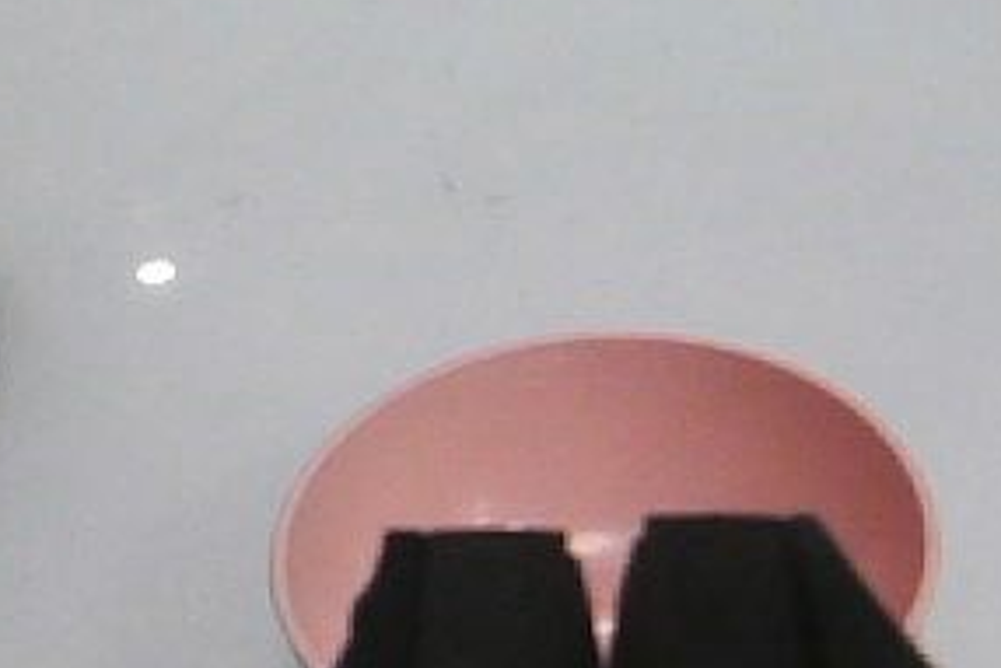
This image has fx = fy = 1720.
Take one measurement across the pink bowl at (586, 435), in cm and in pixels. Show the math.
True span ~ 13.1 cm
Edge pixels: (282, 522), (912, 462)
Span in pixels = sqrt((912 - 282)**2 + (522 - 462)**2) = 633 px
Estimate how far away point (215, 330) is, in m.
0.523
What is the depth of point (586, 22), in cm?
71.7
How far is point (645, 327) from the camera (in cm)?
51.7
